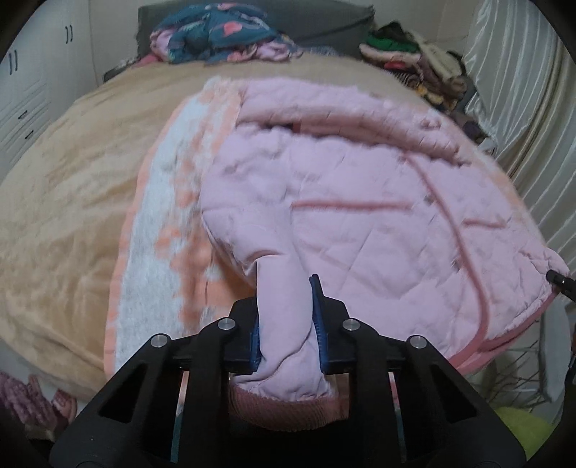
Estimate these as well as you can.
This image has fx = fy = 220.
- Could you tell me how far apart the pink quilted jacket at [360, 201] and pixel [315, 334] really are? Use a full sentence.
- Taking depth into account, the pink quilted jacket at [360, 201] and pixel [315, 334] are 17.2 centimeters apart.
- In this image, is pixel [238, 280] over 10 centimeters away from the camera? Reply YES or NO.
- YES
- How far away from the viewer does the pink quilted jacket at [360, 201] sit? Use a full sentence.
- The pink quilted jacket at [360, 201] lies at roughly 22.2 centimeters from the camera.
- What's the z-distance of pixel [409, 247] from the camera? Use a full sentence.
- The range from the camera to pixel [409, 247] is 18.9 centimeters.
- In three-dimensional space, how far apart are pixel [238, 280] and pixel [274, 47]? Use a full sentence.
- The real-world distance between pixel [238, 280] and pixel [274, 47] is approximately 118.4 centimeters.
